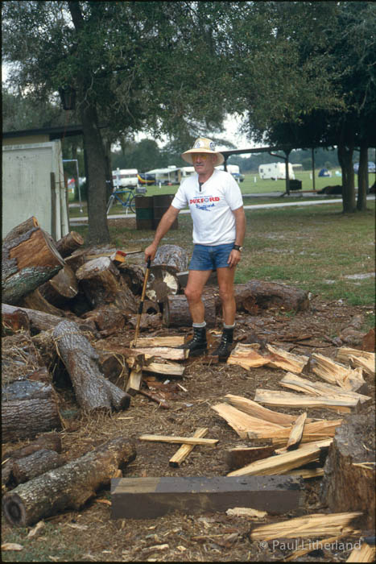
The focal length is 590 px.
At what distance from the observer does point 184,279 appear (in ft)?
24.9

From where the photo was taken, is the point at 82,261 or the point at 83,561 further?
the point at 82,261

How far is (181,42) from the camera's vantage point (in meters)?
13.7

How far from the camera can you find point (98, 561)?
2746mm

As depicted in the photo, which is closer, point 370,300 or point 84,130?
point 370,300

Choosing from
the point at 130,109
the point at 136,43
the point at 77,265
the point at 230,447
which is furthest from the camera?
the point at 130,109

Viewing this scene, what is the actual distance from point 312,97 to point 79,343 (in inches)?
489

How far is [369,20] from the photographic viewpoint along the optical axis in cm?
1789

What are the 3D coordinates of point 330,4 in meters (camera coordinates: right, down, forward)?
(3.91, -7.61, 16.25)

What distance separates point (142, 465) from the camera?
3.69 meters

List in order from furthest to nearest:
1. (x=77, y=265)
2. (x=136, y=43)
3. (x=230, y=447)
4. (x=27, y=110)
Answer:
1. (x=27, y=110)
2. (x=136, y=43)
3. (x=77, y=265)
4. (x=230, y=447)

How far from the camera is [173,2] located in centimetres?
1378

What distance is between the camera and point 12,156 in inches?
590

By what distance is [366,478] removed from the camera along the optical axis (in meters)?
2.88

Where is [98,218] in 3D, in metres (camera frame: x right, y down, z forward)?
(-2.42, -1.71, 16.05)

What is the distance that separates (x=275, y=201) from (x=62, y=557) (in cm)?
3063

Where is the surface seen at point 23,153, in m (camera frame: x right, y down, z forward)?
(-4.09, -3.20, 14.75)

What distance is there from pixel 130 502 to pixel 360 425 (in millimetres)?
1340

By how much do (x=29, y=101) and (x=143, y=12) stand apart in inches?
236

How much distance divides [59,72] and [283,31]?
19.9 feet

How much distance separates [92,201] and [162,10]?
206 inches

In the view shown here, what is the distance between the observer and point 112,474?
343cm

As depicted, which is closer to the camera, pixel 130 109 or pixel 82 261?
pixel 82 261
